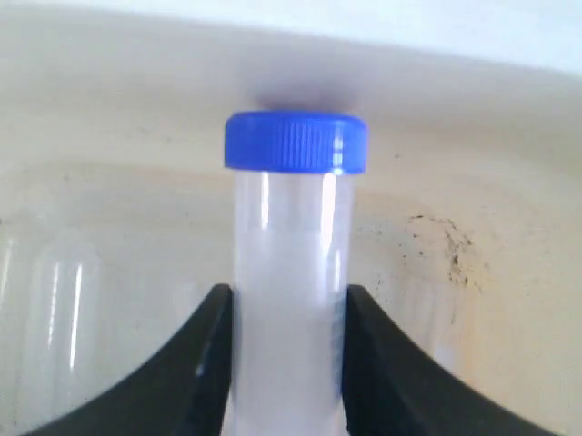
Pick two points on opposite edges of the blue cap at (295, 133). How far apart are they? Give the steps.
True size ≈ 1.3 cm
Opposite edges: (295, 174), (296, 111)
Apparent size = sqrt((296 - 295)^2 + (174 - 111)^2) = 63 px
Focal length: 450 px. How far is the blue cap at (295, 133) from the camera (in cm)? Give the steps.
Distance from the camera = focal length * true size / apparent size = 450 * 1.3 / 63 = 9.3 cm
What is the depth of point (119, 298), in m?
0.22
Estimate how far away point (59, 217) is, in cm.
22.5
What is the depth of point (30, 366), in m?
0.22
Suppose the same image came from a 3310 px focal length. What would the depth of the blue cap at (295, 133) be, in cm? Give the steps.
Distance from the camera = focal length * true size / apparent size = 3310 * 1.3 / 63 = 68.3 cm
